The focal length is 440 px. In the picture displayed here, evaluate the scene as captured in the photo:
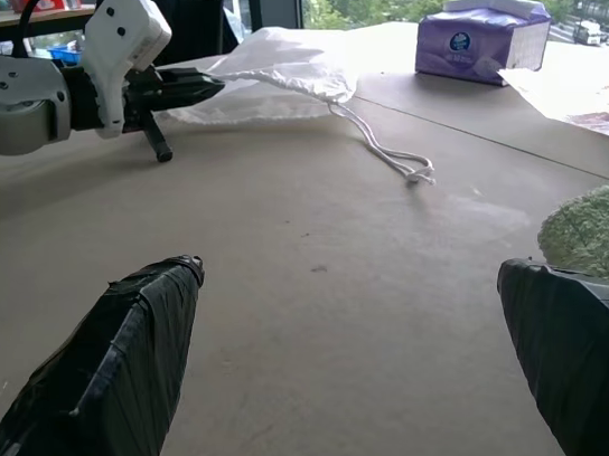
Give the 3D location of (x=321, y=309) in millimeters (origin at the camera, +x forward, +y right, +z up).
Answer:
(209, 8, -39)

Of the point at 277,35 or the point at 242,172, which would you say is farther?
the point at 277,35

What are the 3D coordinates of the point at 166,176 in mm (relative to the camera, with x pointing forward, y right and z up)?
(337, -106, 40)

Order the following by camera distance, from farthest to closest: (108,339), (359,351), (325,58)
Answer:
(325,58)
(359,351)
(108,339)

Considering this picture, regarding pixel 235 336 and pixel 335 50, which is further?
pixel 335 50

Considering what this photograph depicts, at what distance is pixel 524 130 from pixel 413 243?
20.1 centimetres

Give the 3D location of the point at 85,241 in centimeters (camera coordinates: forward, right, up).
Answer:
(26.7, -13.3, -0.9)

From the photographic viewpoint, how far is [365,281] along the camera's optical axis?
22.4cm

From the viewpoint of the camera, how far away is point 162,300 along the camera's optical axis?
79 millimetres

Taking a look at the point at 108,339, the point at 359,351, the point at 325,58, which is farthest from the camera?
the point at 325,58

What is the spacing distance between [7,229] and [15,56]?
0.435 feet

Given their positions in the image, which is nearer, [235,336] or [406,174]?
[235,336]

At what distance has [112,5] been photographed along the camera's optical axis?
28.9cm

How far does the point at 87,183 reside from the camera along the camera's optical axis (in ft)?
1.088

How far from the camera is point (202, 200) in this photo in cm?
30.2

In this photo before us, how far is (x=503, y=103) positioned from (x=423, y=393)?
0.365 meters

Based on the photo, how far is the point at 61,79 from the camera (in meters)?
0.312

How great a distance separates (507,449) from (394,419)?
38 millimetres

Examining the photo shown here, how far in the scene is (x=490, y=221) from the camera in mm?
261

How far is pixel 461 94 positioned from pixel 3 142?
0.419 m

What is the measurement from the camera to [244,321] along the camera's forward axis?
204 mm

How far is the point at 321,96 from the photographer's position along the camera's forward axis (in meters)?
0.401

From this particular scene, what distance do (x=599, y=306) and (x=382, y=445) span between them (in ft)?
0.346
